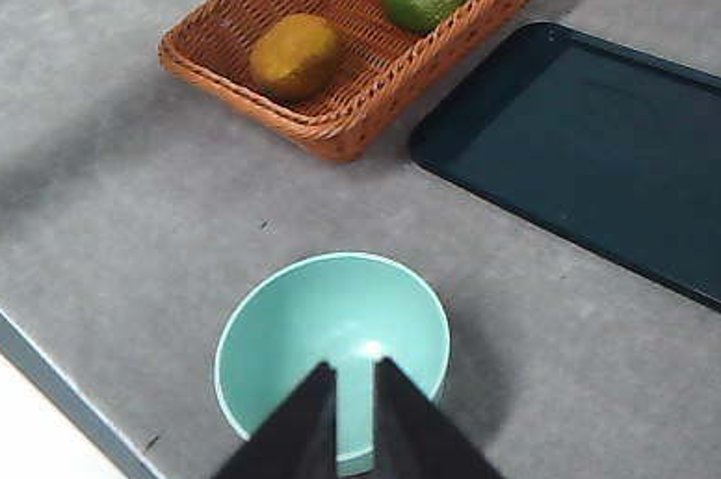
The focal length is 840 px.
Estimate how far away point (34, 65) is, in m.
0.735
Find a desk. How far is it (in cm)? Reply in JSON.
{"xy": [78, 190], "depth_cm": 61.5}
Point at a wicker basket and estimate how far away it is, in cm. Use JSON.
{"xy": [300, 4], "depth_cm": 67.8}
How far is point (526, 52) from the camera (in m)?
0.613
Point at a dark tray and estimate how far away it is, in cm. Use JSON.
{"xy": [662, 169], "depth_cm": 51.5}
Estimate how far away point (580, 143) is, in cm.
54.3
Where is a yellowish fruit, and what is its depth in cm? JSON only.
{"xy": [296, 58], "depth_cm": 59.2}
